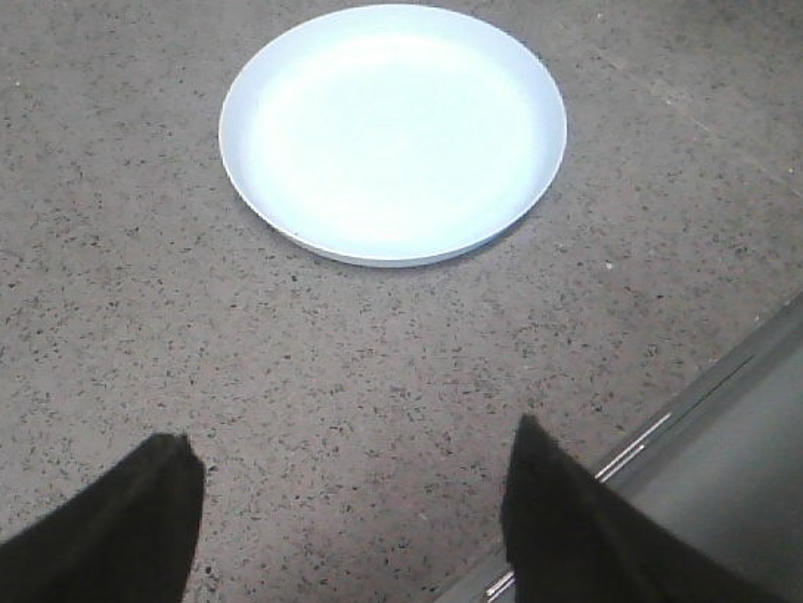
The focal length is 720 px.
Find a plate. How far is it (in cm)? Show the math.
Location: (391, 133)
Edge pixels: (220, 135), (566, 135)
Apparent size = 566 - 220 = 346 px
Real size: about 18.1 cm
Distance = focal length * real size / apparent size = 720 * 18.1 / 346 = 37.7 cm
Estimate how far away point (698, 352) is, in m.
0.331
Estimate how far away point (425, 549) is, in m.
0.292
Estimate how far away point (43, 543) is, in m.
0.081
